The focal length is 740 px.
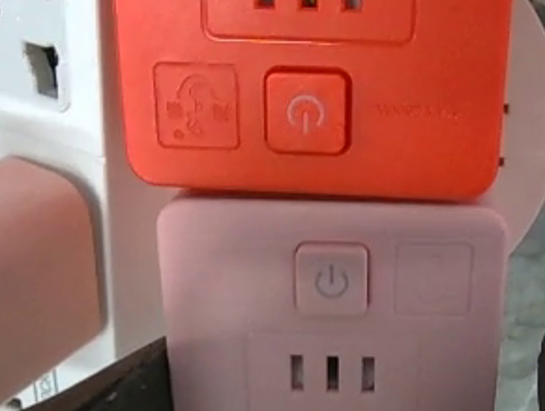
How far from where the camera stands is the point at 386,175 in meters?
0.114

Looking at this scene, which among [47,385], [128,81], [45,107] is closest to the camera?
[128,81]

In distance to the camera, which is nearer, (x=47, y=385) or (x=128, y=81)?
(x=128, y=81)

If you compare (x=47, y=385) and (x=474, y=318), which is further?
(x=47, y=385)

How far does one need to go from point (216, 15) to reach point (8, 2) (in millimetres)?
53

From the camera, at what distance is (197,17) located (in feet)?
0.370

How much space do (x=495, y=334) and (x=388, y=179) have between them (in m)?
0.034

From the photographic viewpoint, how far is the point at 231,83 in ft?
0.375

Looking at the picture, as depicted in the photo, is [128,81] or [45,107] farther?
[45,107]

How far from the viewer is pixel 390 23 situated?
0.107 metres

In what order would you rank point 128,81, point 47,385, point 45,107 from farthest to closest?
point 47,385 > point 45,107 > point 128,81

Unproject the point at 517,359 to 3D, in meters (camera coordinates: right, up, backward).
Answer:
(0.075, -0.047, -0.216)

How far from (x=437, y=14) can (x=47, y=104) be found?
3.17 inches

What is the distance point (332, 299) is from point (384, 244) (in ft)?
0.043

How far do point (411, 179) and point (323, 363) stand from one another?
1.45 inches

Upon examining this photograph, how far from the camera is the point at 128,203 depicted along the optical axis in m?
0.159

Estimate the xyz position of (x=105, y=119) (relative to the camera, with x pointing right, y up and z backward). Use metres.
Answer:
(-0.031, 0.016, -0.147)

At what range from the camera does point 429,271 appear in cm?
11.9

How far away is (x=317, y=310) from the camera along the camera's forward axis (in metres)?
0.125

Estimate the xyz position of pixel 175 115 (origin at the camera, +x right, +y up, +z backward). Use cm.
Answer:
(-1.4, 1.3, -11.7)

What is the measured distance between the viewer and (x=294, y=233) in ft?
0.398

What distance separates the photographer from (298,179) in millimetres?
117

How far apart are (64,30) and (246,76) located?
4.6cm
